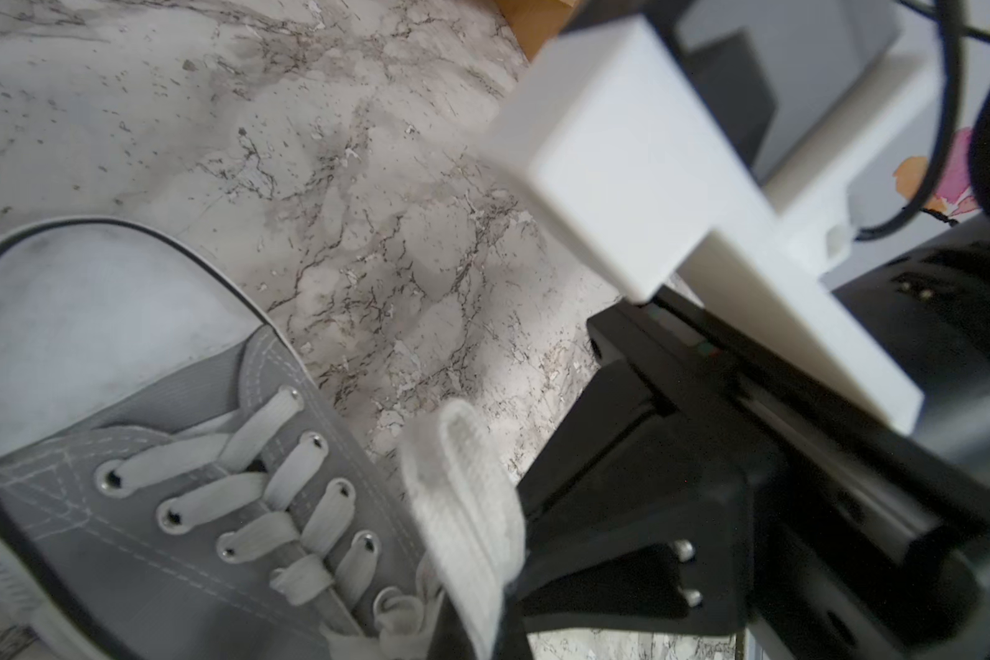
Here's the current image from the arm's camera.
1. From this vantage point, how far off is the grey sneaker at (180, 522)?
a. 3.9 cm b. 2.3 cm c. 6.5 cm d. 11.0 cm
d
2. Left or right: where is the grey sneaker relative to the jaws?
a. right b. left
b
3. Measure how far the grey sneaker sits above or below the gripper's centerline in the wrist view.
up 0.4 cm
